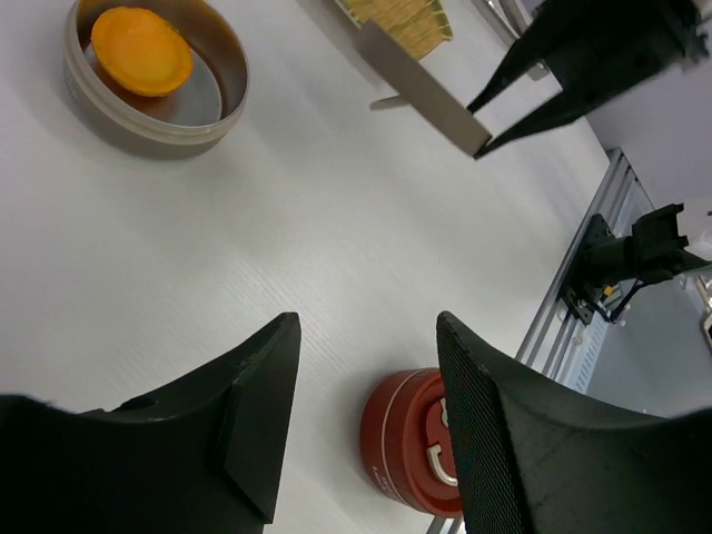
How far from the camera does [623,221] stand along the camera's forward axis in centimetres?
77.1

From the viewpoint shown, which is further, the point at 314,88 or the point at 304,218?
the point at 314,88

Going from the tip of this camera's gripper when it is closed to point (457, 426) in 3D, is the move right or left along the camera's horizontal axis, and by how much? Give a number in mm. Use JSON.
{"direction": "right", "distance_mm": 25}

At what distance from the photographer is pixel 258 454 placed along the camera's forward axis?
0.10 m

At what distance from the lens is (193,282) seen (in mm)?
317

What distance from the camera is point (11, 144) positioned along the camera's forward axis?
268 mm

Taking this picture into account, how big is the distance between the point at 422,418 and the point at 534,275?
0.32m

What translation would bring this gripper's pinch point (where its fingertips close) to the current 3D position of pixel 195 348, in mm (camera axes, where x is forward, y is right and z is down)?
(160, -120, 39)

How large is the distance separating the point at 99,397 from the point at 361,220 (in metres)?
0.26

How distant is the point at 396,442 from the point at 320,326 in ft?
0.36

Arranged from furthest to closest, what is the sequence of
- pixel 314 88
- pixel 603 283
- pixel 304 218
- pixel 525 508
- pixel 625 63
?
pixel 603 283 > pixel 314 88 > pixel 304 218 > pixel 625 63 > pixel 525 508

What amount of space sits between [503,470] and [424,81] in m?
0.22

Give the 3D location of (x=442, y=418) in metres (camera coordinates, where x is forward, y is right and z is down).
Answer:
(0.348, 0.065, 0.121)

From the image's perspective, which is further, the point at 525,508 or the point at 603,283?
the point at 603,283

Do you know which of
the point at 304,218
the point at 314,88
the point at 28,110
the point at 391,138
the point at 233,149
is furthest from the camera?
the point at 391,138

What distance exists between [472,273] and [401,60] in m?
0.30

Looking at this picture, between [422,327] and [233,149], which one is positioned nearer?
[233,149]

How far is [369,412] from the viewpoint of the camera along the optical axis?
1.203ft

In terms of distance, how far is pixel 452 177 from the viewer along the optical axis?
0.52m

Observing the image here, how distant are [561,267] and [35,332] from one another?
0.60 meters

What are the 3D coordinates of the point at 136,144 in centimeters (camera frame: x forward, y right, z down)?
(29.1, -15.2, -8.4)

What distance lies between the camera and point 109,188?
0.971 feet

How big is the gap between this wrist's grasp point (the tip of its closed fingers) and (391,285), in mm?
279

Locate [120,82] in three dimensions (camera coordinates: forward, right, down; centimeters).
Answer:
(28.5, -16.0, -12.3)

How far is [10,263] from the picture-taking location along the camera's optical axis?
25.6 cm

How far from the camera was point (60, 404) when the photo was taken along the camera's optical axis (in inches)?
10.14

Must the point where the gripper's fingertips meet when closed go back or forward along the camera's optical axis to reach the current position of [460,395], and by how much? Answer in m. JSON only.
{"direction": "back", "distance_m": 0.037}
